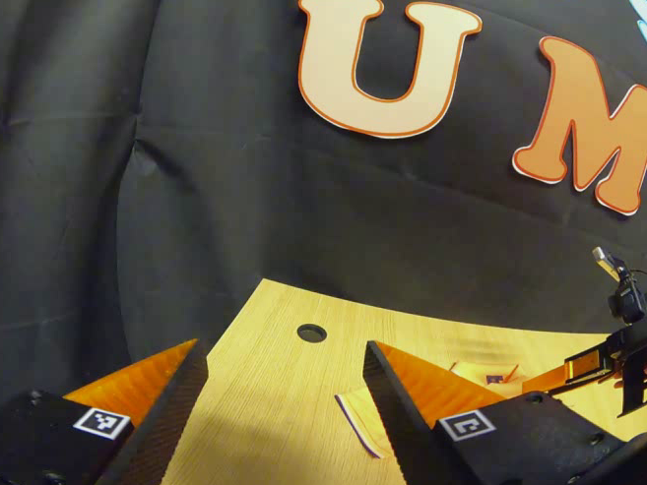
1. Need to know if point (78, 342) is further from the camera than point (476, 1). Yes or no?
yes
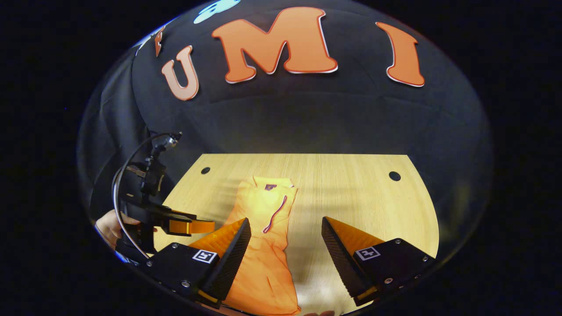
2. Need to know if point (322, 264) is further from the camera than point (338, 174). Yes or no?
no
